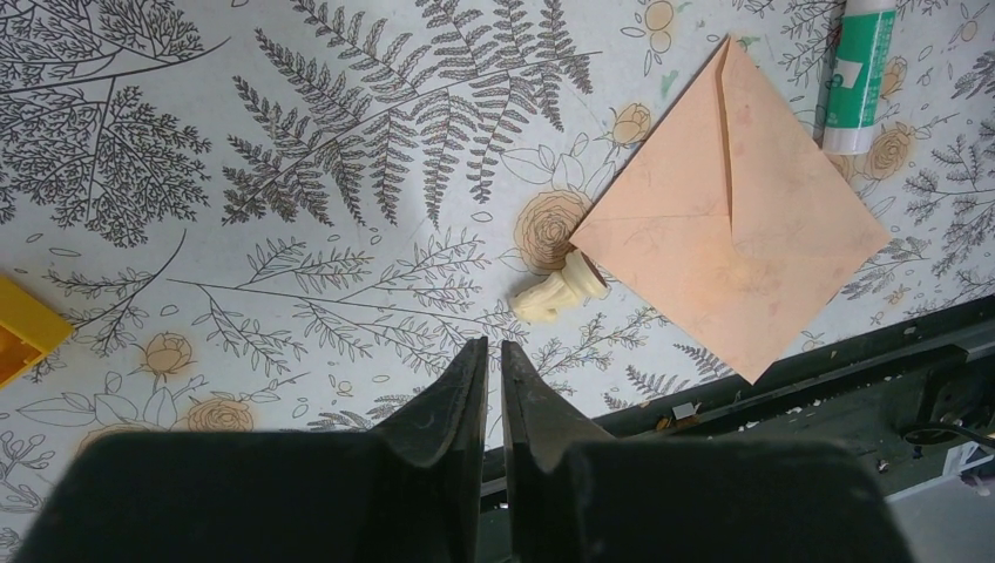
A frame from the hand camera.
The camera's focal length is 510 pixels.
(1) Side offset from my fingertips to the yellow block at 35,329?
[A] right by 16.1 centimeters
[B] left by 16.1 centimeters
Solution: B
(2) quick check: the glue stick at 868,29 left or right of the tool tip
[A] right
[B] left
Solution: A
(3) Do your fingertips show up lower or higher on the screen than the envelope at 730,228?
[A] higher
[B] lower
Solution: B
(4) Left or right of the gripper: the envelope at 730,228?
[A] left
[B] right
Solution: B
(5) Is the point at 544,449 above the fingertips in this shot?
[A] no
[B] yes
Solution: A
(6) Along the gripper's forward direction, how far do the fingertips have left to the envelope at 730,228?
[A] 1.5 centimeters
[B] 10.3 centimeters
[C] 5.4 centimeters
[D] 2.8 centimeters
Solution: B
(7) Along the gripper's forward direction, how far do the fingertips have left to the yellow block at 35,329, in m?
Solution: 0.020 meters
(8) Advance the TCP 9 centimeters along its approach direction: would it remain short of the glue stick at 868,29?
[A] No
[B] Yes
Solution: B
